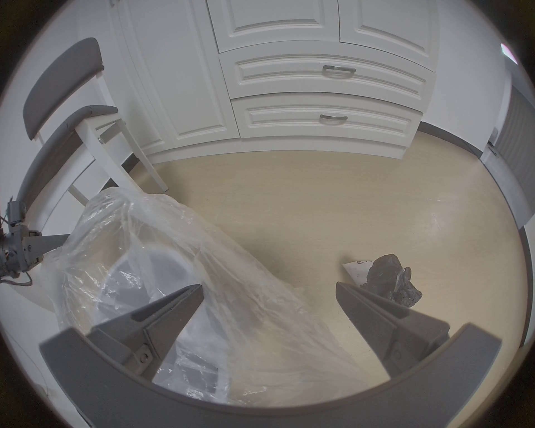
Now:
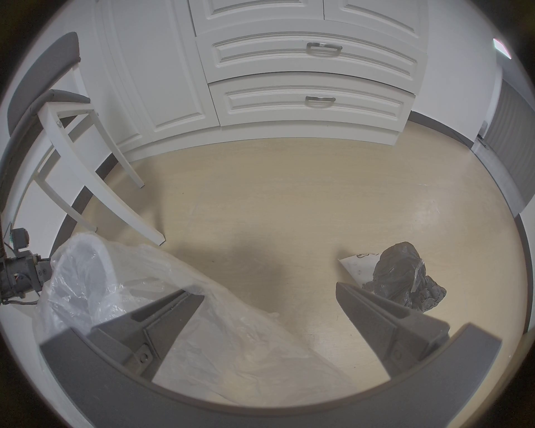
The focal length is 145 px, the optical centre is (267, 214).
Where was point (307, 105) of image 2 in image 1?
[321, 122]
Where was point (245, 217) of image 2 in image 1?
[265, 225]
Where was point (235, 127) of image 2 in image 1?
[254, 140]
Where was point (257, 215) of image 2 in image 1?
[275, 223]
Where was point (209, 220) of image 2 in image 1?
[233, 226]
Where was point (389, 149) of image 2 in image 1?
[396, 163]
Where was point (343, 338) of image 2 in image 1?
[342, 329]
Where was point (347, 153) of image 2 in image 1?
[356, 168]
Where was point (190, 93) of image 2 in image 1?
[213, 107]
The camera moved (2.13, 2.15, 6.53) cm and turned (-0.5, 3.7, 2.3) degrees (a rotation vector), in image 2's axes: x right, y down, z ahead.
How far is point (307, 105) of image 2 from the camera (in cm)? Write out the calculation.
In image 1: (321, 122)
Lens distortion: too large to triangulate
Depth by eye ≈ 44.3 cm
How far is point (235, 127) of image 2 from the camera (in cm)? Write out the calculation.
In image 1: (254, 140)
Lens distortion: too large to triangulate
Depth by eye ≈ 55.3 cm
